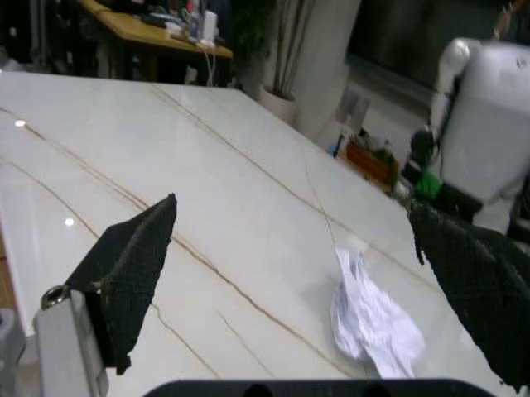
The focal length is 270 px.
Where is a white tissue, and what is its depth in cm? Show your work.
Location: (370, 326)
Edges: (335, 343), (391, 300)
Size in the image = √((391 − 335)² + (343 − 300)²) = 71 px
Physical size ≈ 9.5 cm
Distance = focal length × physical size / size in the image = 270 × 9.5 / 71 = 36.1 cm
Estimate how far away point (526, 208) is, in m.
0.64
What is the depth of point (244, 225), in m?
0.47
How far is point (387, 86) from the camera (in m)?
2.12
